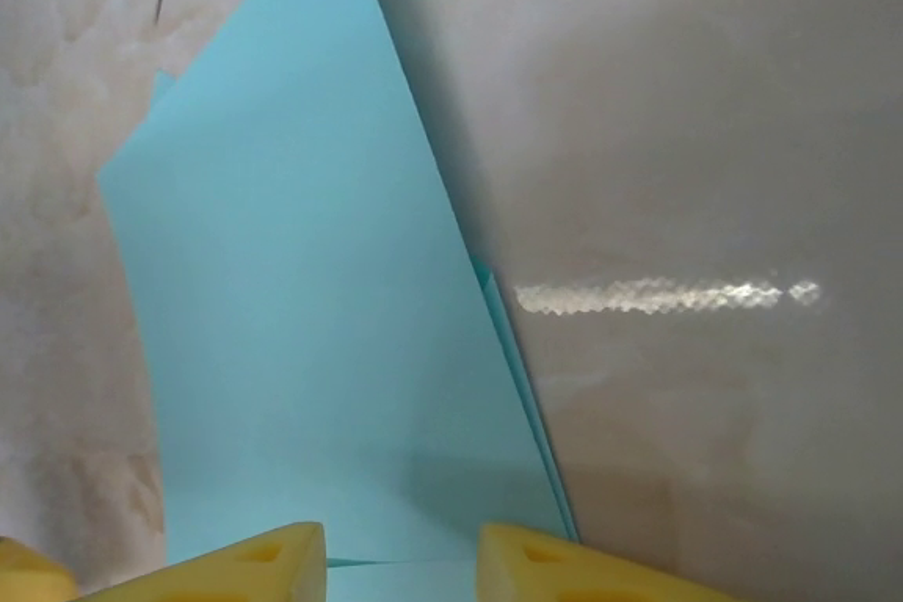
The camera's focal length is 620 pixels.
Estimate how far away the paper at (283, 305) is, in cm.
12.0
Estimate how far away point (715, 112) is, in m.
0.070
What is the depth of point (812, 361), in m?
0.067
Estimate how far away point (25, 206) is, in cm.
18.1
